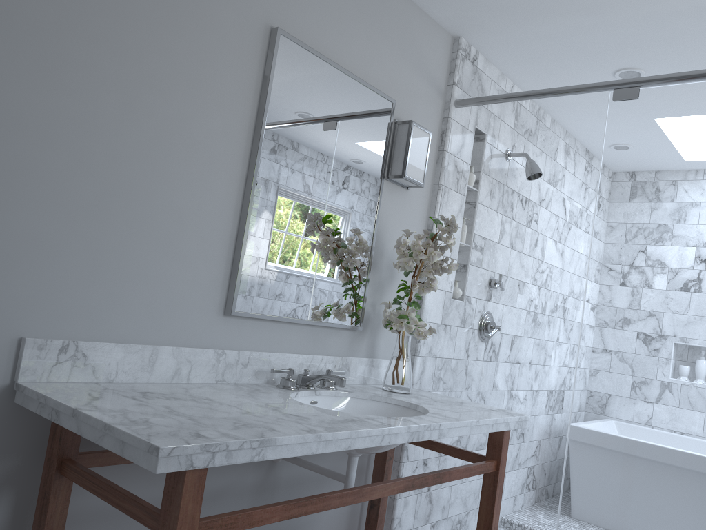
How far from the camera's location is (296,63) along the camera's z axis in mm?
2133

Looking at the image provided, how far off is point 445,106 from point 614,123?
456 cm

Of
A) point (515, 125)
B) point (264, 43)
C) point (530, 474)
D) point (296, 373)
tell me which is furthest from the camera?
point (515, 125)

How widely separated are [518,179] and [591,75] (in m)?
3.48

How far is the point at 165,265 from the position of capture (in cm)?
181

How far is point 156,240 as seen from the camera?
5.86 feet

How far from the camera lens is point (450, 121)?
9.52 ft

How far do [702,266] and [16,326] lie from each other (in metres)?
6.37

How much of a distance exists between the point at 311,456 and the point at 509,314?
3857mm

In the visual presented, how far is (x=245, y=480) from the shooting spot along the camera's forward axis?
83.2 inches

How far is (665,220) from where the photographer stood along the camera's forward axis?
6.64 m

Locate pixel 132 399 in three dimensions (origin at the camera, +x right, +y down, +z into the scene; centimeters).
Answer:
(-54, 33, 150)

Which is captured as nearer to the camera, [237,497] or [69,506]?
[69,506]

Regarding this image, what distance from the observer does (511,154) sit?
666 centimetres

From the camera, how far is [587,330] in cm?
638

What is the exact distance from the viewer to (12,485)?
152 centimetres

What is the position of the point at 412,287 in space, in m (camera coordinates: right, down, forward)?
(0.24, 0.09, 2.47)

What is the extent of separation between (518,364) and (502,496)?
117 centimetres

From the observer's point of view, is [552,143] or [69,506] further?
[552,143]

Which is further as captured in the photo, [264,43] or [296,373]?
[296,373]

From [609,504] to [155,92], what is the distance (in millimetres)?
4830

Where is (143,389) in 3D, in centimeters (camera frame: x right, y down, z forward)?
(-57, 34, 166)

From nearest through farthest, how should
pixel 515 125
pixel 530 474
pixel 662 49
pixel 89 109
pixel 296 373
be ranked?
pixel 89 109 → pixel 296 373 → pixel 662 49 → pixel 530 474 → pixel 515 125
